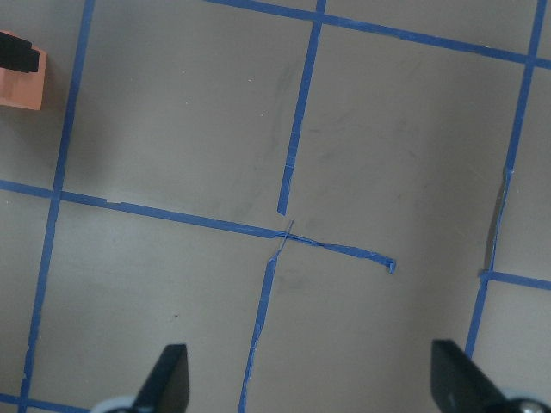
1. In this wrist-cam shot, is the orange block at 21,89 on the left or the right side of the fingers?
left
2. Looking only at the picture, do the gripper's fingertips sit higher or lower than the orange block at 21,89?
lower
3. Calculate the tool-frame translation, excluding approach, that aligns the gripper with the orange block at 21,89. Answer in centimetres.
27.3 cm left, 15.1 cm up
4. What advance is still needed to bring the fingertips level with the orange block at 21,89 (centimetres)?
25.7 cm
